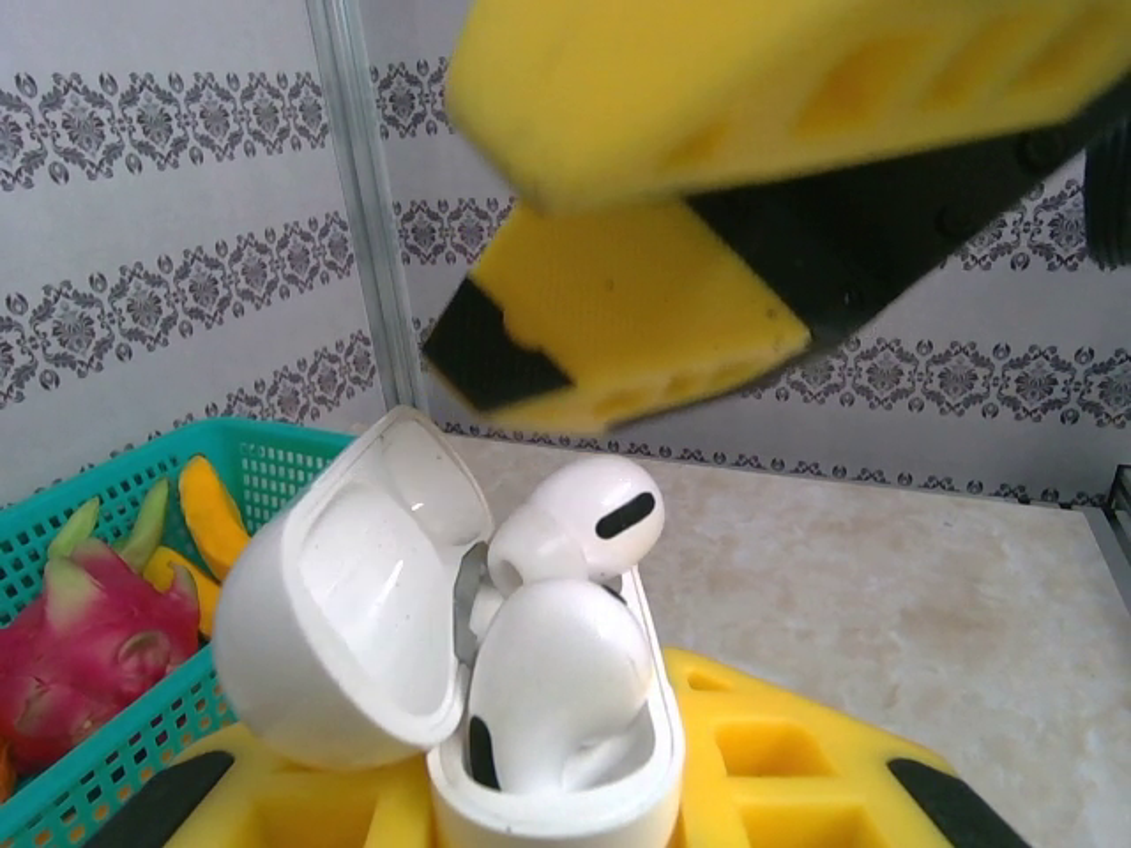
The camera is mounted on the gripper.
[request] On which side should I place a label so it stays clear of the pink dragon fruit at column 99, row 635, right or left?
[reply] Right.
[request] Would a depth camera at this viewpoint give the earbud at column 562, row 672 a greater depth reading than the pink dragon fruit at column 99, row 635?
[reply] No.
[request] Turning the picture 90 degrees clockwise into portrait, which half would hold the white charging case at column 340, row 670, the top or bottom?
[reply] Top.
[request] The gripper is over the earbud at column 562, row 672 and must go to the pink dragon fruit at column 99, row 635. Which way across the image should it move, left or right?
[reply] Left.
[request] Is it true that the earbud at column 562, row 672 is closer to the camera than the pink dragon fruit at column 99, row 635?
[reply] Yes.
